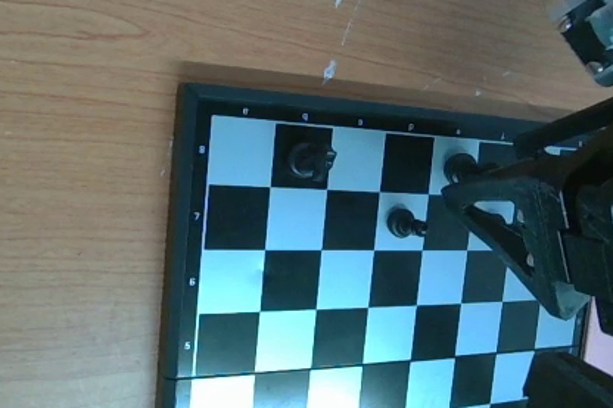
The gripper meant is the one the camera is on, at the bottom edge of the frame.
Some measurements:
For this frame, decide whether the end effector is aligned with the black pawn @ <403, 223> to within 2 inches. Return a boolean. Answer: false
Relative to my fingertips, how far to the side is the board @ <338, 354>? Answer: right: 1.7 inches
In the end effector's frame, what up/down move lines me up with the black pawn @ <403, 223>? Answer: down: 3.1 inches
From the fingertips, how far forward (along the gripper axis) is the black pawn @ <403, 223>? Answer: roughly 7.8 inches
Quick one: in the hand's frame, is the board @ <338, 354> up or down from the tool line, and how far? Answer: down: 5.6 inches
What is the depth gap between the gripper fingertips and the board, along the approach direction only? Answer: roughly 6.7 inches
